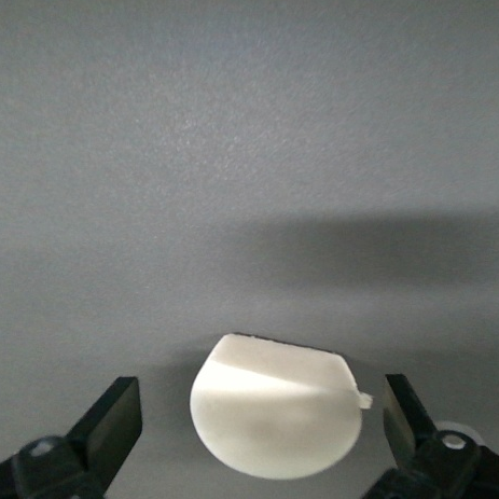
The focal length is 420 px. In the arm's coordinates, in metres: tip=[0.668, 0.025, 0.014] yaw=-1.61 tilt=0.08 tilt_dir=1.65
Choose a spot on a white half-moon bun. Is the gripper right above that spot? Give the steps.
White half-moon bun: pixel (275, 407)
Where the gripper would land: (263, 402)
Gap right in the picture ≈ 0.005 m
Gap up in the picture ≈ 0.003 m
Picture right, in the arm's axes = (cos(yaw), sin(yaw)) = (cos(-1.61), sin(-1.61)) = (-0.039, -0.999)
Picture up, in the arm's axes = (-sin(yaw), cos(yaw)) = (0.999, -0.039)
Move = gap right × picture right + gap up × picture up = 0.005 × (-0.039, -0.999) + 0.003 × (0.999, -0.039) = (0.003, -0.005) m
New position = tip + move = (0.668, 0.025) + (0.003, -0.005) = (0.671, 0.020) m
Length of the move = √(0.003² + (-0.005)²) = 0.006 m
Lined up (within 0.02 m)? 0.006 < 0.02, so yes
